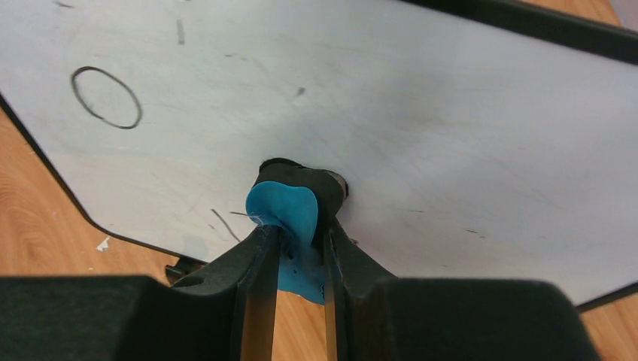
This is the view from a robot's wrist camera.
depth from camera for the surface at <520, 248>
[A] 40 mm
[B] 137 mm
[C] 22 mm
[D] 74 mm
B
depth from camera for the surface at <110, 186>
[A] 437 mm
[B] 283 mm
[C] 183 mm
C
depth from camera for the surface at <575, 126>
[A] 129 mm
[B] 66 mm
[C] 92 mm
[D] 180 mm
C
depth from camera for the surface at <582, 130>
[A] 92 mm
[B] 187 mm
A
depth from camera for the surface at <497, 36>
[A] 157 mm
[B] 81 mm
B
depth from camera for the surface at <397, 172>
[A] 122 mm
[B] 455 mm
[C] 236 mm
A
